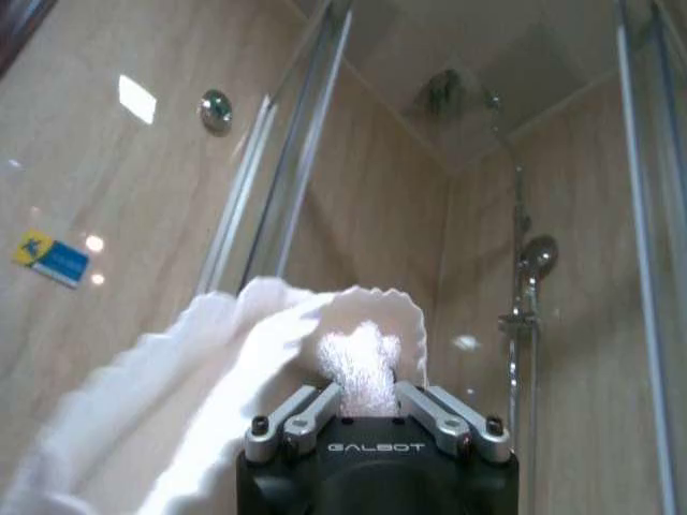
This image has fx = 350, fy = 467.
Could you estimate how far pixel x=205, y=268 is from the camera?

91.6 cm

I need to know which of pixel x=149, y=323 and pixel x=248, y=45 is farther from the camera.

Pixel x=248, y=45

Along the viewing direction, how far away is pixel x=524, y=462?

88.3 cm

